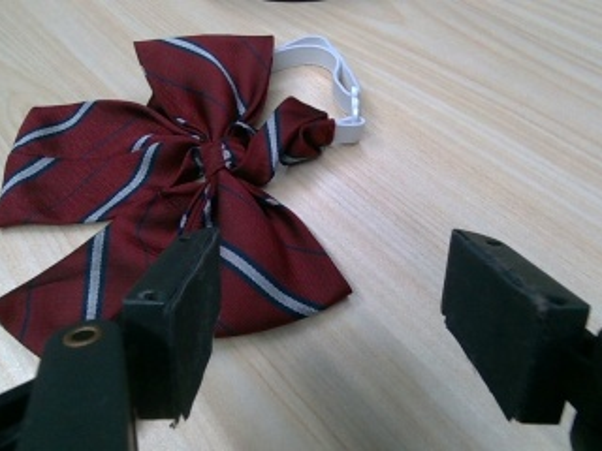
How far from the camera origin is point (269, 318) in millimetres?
130

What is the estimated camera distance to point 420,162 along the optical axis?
165mm

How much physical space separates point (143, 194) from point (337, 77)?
97 millimetres

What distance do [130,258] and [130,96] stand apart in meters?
0.091

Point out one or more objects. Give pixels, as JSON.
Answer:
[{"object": "bow tie", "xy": [177, 179]}]

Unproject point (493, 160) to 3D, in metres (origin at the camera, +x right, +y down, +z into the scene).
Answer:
(0.077, -0.026, 0.164)

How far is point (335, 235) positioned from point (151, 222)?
69 millimetres

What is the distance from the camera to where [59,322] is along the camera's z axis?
135 mm

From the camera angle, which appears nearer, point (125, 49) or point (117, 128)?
point (117, 128)

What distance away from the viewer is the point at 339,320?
13.6 cm

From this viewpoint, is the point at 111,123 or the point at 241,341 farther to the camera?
the point at 111,123

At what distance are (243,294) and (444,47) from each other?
0.154m

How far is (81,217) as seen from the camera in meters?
0.158

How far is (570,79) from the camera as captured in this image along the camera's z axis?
0.597ft

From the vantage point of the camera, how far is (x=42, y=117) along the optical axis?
7.05 inches

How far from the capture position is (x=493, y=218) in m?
0.151

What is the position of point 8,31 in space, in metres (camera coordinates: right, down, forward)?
(-0.166, -0.110, 0.227)

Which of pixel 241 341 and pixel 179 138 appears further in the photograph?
pixel 179 138
